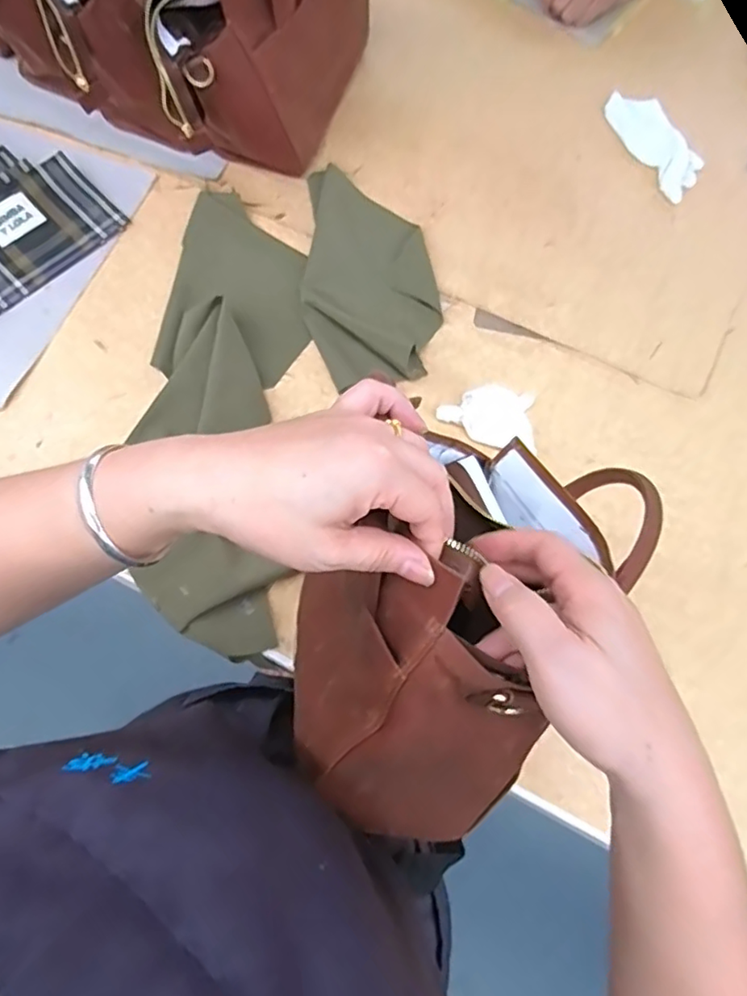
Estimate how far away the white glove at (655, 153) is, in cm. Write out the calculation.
Opposite edges: (614, 92), (689, 189)
Physical size ≈ 15.5 cm
Size in pixels = √((689 − 614)² + (189 − 92)²) = 123 px
Focal length ≈ 590 px
Depth = focal length × physical size ÷ size in pixels = 590 × 15.5 ÷ 123 = 74.3 cm
